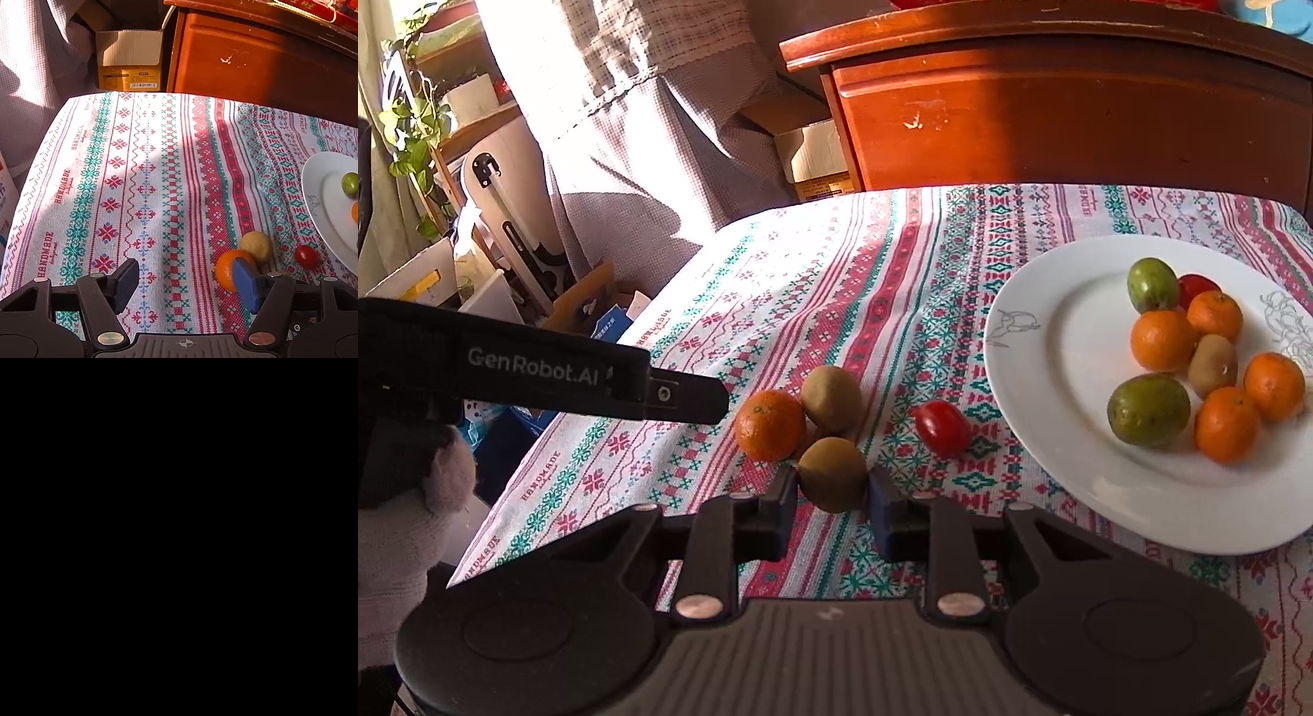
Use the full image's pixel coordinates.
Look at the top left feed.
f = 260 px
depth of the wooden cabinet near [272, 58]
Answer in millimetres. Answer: roughly 312 mm
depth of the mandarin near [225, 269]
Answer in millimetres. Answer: roughly 185 mm
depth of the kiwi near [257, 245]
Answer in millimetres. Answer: roughly 199 mm
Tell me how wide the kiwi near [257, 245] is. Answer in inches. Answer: roughly 0.8 in
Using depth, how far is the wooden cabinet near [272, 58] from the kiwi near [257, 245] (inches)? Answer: roughly 10.6 in
